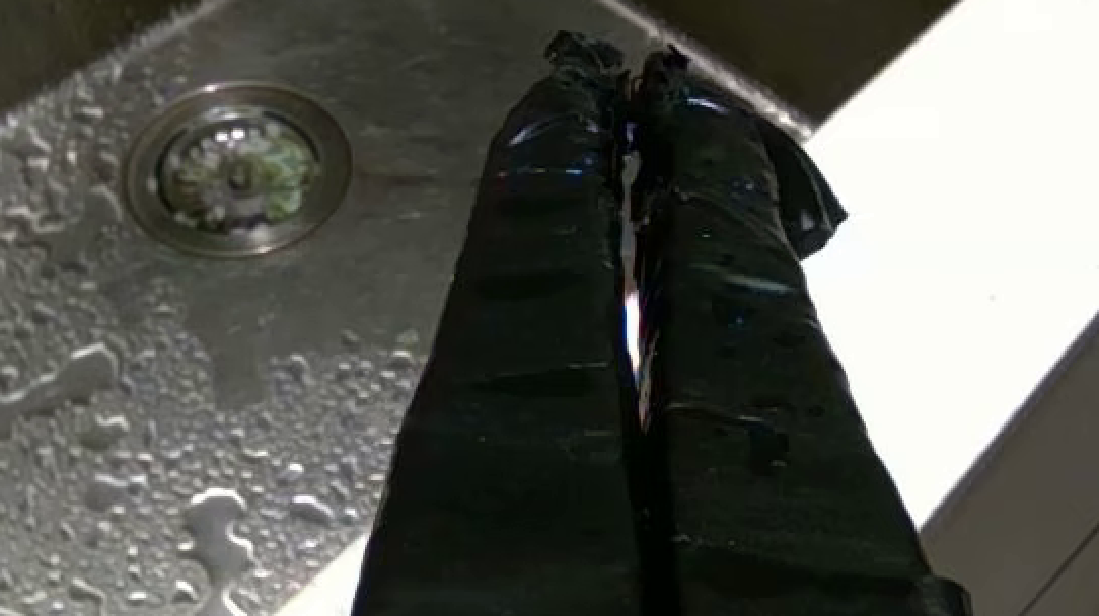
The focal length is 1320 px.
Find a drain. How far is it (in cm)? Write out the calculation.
Position in the image: (236, 169)
Endpoints: (126, 170), (349, 170)
Span in pixels = 349 − 126 = 223 px
Real span ≈ 11.3 cm
Depth = focal length × real span / span in pixels = 1320 × 11.3 / 223 = 66.9 cm
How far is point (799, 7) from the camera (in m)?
0.666
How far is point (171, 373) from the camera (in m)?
0.600
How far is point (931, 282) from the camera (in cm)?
38.0
